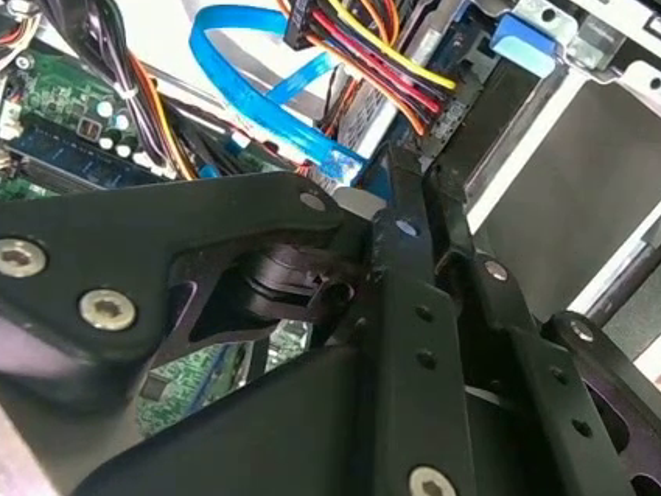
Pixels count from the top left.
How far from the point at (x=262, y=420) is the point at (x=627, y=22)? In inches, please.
About 5.0 inches
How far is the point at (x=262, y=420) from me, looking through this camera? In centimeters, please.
About 7.4 centimeters
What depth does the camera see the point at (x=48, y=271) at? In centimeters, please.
About 7.5 centimeters
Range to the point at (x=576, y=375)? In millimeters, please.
About 96 millimeters
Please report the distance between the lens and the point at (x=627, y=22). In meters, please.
About 0.141 meters
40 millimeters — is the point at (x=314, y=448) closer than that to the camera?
No
